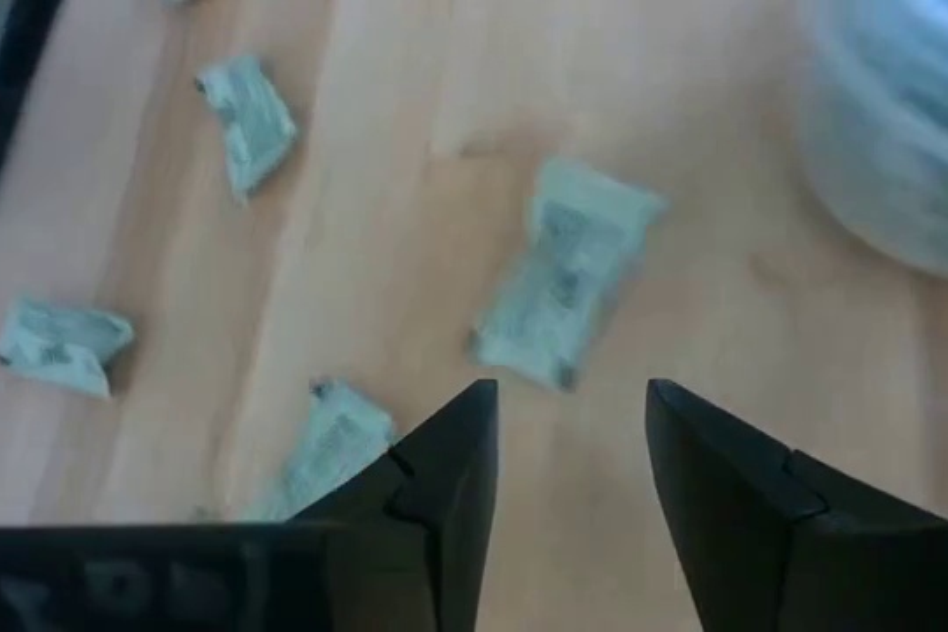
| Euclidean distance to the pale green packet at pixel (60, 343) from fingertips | 0.181 metres. |
